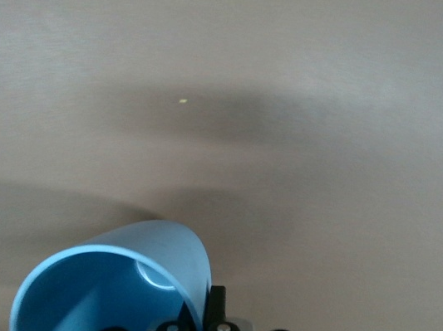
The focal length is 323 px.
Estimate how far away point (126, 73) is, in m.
0.202
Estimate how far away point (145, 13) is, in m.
0.194
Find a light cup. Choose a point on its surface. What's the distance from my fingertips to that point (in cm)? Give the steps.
Where the fingertips would meet: pixel (206, 317), depth ≈ 16.4 cm
Light cup: pixel (99, 301), depth ≈ 18.8 cm
Forward = object depth − fingertip depth = 18.8 − 16.4 = 2.4 cm
Right of the fingertips ≈ -6.4 cm
Down from the fingertips ≈ 0.0 cm
Distance = √(forward² + right² + down²) = √(2.4² + (-6.4)² + 0.0²) = 6.8 cm
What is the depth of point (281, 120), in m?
0.238
